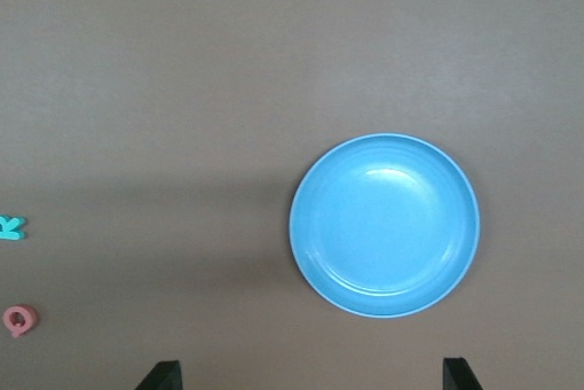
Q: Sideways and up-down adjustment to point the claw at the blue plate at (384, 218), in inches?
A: right 2.3 in, up 0.3 in
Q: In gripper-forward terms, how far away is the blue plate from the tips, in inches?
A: 12.5 in
